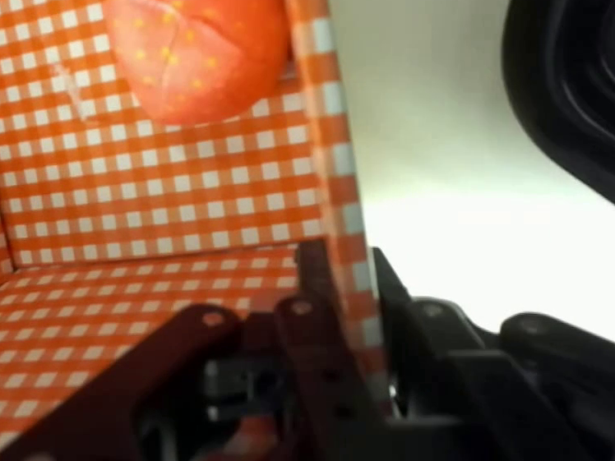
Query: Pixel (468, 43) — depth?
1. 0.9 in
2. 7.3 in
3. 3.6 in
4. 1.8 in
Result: 2
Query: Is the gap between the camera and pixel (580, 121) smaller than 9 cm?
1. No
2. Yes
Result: 1
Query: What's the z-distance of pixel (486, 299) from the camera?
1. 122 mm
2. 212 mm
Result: 2
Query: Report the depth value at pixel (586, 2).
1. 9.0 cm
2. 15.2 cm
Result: 2
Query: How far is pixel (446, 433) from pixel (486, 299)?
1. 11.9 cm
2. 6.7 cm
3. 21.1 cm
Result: 1
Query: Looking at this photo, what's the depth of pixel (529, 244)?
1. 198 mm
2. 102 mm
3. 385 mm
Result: 1
